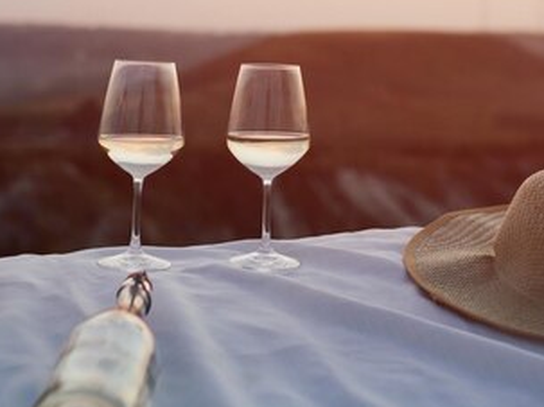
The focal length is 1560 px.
The wine glass located at <140, 140> is approximately 0.09m in width.
The estimated depth of the wine glass stem located at <137, 217> from the camera is 1.75m.
The larger object between the wine glass located at <140, 140> and the wine glass base located at <135, 262> turns out to be the wine glass.
The wine glass located at <140, 140> sits 1.73m from the camera.
